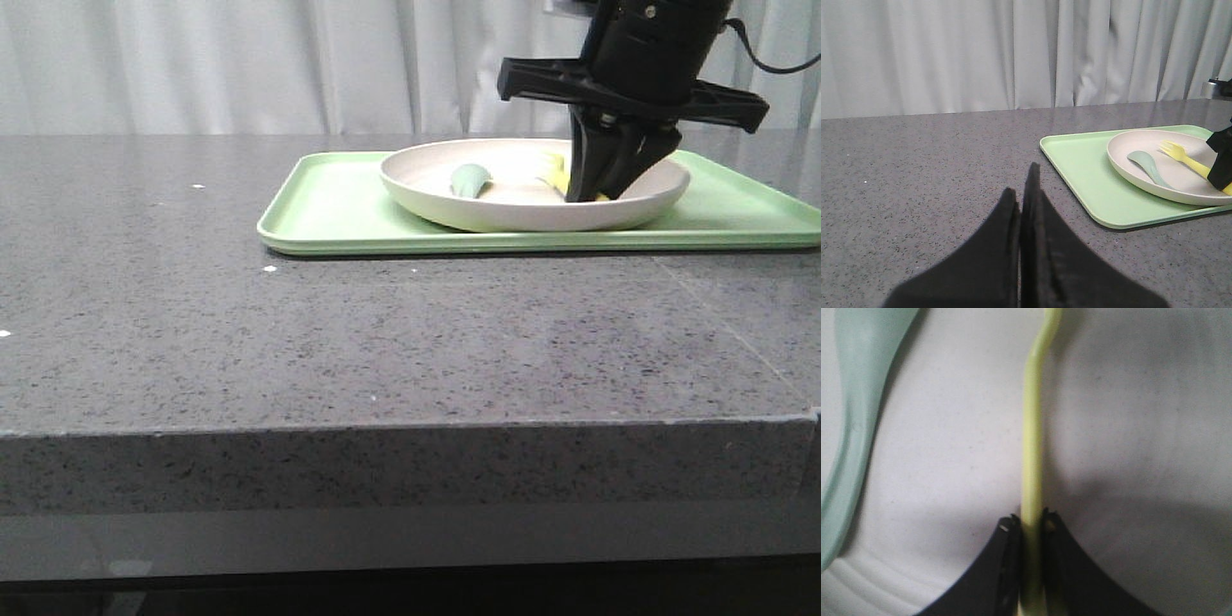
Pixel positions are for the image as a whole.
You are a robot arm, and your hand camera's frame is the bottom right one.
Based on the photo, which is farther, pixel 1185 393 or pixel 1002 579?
pixel 1185 393

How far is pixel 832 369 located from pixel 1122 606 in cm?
14.2

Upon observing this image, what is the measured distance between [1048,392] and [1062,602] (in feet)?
0.262

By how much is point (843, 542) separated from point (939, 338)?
9.8 cm

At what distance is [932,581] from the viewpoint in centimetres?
13.7

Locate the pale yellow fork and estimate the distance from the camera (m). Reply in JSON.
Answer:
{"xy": [1033, 455], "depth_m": 0.118}

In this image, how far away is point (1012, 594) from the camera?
89 millimetres

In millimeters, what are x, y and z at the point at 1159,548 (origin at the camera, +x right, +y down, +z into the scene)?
(52, 37, 124)

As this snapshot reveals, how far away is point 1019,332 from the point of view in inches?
4.99

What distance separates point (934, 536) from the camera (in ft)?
0.446

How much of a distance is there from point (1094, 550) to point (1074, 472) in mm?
33

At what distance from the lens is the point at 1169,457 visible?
0.121 metres

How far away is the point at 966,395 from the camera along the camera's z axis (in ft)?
0.429

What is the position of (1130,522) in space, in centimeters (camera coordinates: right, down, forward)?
(4.2, 2.7, 12.5)

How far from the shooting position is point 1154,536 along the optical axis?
4.88 inches

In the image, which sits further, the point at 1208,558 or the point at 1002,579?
the point at 1208,558

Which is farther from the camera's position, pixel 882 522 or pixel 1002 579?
pixel 882 522

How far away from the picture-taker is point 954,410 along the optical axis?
132 millimetres
